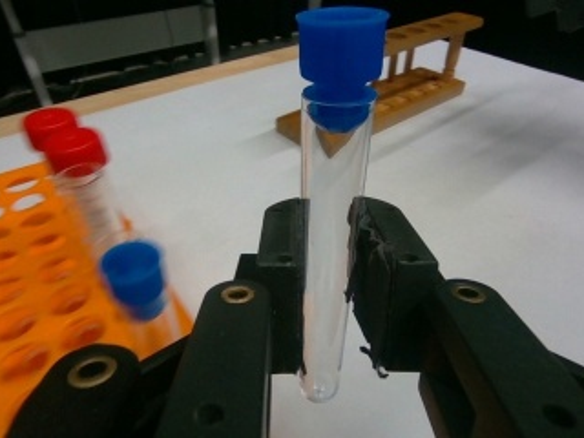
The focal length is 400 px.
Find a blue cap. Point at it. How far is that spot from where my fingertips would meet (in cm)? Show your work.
Where the fingertips would meet: at (325, 246), depth ≈ 11.4 cm
Blue cap: at (132, 269), depth ≈ 10.5 cm
Ahead = object depth - fingertip depth = 10.5 - 11.4 = -0.9 cm
Right of the fingertips ≈ -5.2 cm
Down from the fingertips ≈ 0.6 cm
Total distance = √(ahead² + right² + down²) = √((-0.9)² + (-5.2)² + 0.6²) = 5.3 cm
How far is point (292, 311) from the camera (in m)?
0.080
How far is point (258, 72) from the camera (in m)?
0.527
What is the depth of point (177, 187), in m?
0.328
